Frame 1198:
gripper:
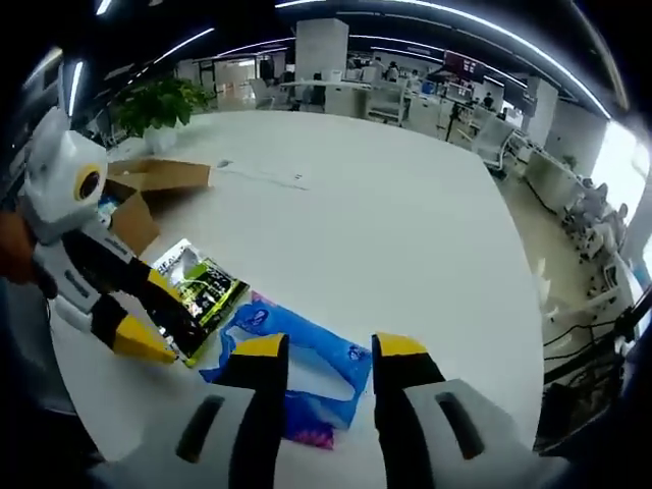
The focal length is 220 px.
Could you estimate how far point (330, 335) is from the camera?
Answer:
0.150 m.
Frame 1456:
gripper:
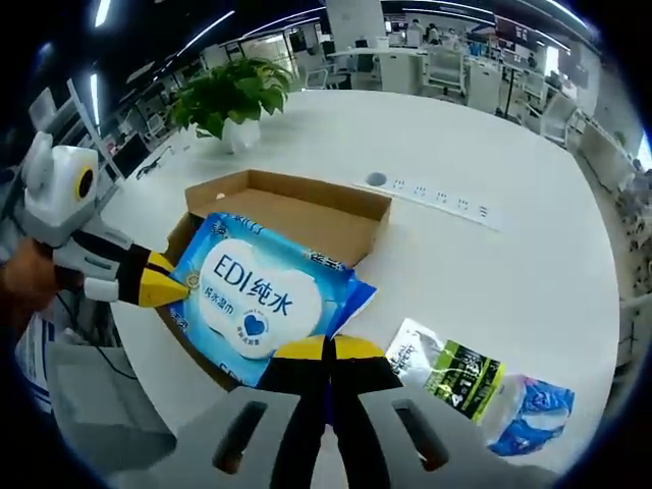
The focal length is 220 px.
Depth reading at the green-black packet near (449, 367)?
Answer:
0.192 m.
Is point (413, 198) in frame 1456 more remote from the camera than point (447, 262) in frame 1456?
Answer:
Yep.
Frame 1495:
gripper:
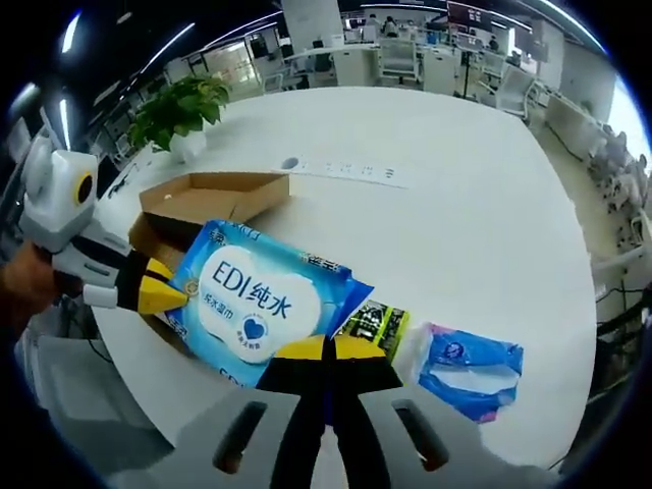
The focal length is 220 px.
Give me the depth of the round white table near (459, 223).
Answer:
0.290 m.
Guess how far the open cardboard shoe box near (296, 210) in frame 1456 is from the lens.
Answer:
0.351 m.
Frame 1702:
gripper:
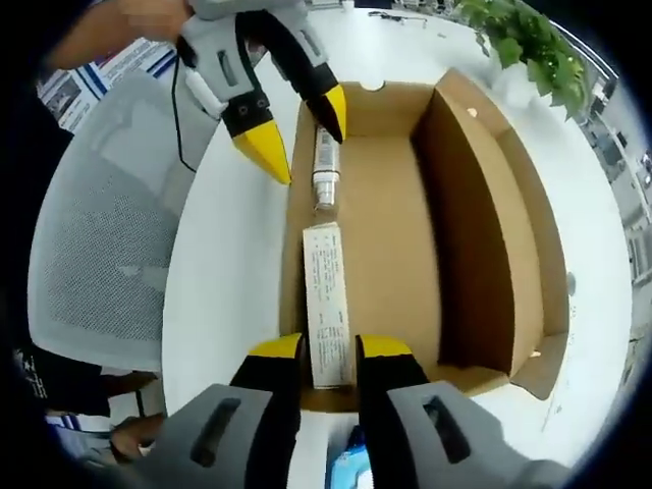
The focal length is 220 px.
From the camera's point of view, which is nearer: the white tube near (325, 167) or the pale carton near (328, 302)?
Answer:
The pale carton.
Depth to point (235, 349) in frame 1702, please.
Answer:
0.196 m.
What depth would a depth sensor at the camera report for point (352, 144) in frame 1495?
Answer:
0.451 m.
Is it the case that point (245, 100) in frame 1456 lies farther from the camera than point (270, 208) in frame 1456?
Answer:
Yep.
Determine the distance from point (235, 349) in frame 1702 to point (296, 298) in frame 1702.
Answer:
0.121 m.
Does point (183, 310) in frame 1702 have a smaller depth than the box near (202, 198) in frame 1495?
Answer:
Yep.
